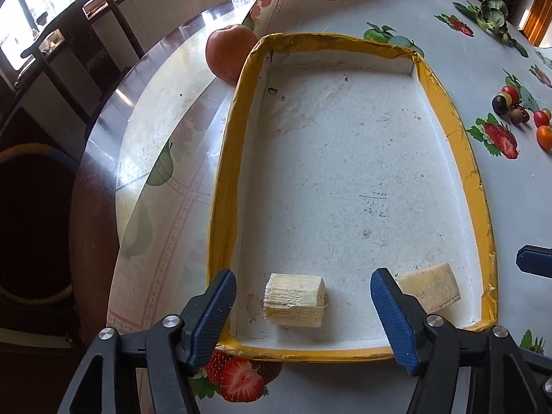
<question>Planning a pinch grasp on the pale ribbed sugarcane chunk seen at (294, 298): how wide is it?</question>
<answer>It's about 3.4 cm across.</answer>
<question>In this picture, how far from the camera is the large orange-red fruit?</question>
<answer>Looks like 21.7 cm.</answer>
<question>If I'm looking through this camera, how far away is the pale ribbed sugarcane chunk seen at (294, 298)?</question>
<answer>Maybe 12.8 cm.</answer>
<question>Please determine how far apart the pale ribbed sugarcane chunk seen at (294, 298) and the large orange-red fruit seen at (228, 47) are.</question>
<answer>That's roughly 25.7 cm.</answer>
